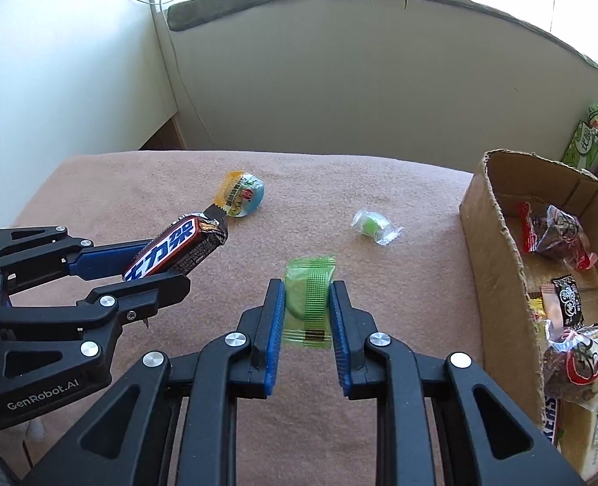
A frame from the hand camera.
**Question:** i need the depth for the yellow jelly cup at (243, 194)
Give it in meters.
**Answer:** roughly 0.208 meters

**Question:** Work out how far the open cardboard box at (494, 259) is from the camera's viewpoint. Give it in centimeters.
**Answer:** roughly 12.2 centimeters

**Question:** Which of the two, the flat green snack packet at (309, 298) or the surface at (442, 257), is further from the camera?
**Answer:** the surface at (442, 257)

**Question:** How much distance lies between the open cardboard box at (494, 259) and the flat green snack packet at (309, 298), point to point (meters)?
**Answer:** roughly 0.106 meters

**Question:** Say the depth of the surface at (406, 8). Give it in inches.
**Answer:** roughly 13.9 inches

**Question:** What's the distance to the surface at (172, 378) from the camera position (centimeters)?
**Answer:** roughly 6.5 centimeters

